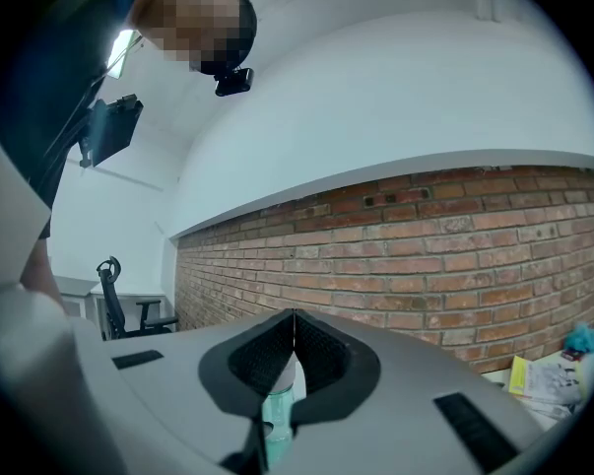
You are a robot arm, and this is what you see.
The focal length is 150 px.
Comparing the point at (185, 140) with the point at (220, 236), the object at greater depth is the point at (185, 140).
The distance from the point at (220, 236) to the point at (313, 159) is 88.5 cm.
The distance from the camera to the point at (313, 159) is 49.4 cm.
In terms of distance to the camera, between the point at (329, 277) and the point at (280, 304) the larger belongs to the point at (280, 304).
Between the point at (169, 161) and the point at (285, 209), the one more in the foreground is the point at (285, 209).
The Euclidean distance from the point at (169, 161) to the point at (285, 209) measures 245.7 cm.
